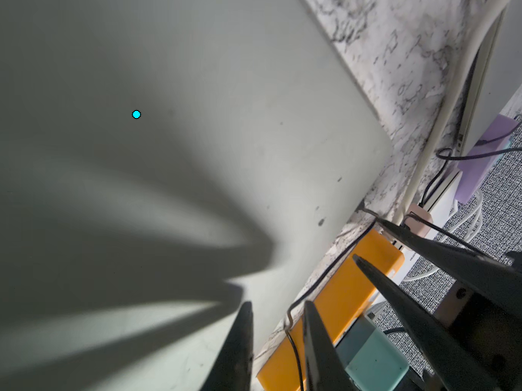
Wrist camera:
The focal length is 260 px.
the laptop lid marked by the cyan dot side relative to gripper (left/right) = Left.
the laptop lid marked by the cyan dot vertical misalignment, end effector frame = Up 0.076 m.
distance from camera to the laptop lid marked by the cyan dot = 0.042 m.
